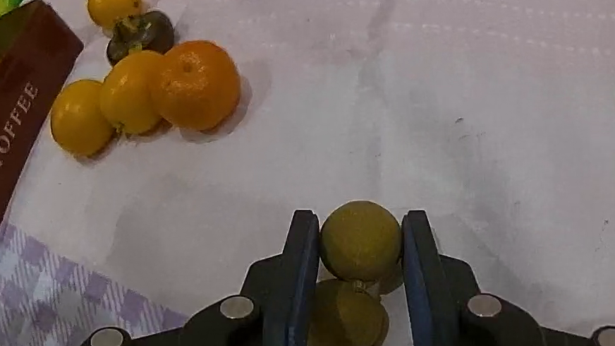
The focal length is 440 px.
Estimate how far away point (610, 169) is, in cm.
12.2
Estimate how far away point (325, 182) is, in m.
0.152
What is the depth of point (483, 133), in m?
0.142
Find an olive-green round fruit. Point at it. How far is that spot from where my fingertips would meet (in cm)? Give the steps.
Where the fingertips would meet: at (362, 231), depth ≈ 12.9 cm
Olive-green round fruit: at (360, 237), depth ≈ 10.4 cm
Ahead = object depth − fingertip depth = 10.4 − 12.9 = -2.5 cm
Right of the fingertips ≈ -0.1 cm
Down from the fingertips ≈ -0.6 cm
Straight-line distance = √(ahead² + right² + down²) = √((-2.5)² + (-0.1)² + (-0.6)²) = 2.6 cm
